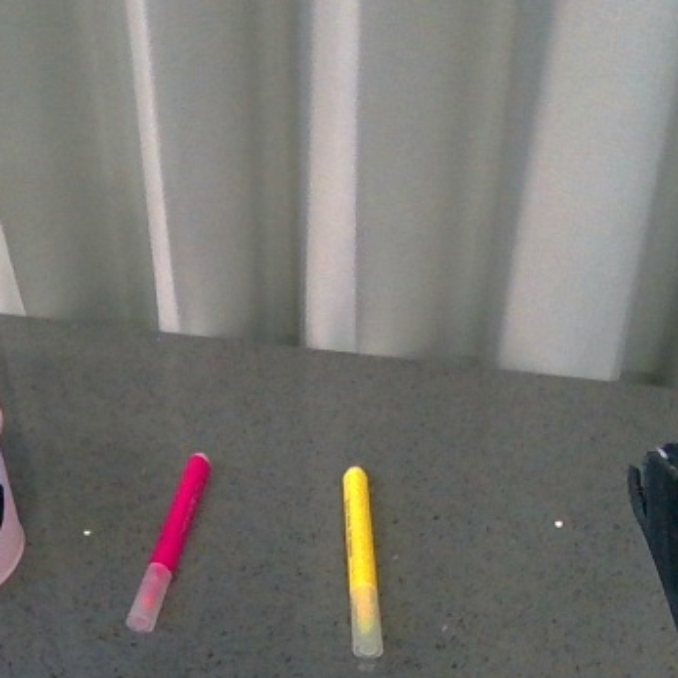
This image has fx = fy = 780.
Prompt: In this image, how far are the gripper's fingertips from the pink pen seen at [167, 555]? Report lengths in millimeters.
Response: 390

